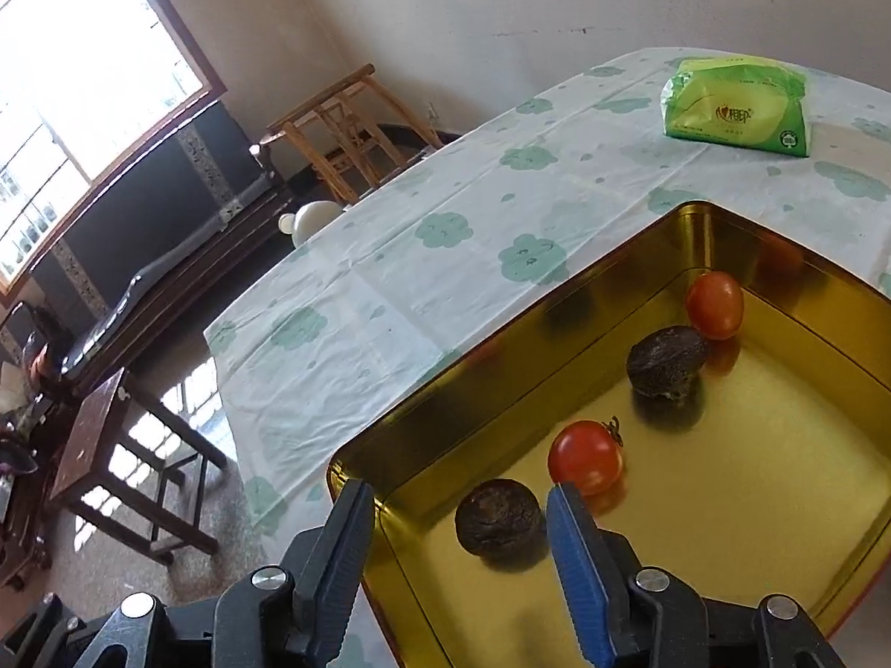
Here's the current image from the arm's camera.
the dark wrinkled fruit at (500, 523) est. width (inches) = 1.4
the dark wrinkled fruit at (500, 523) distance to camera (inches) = 6.9
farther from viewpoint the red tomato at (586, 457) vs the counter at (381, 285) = counter
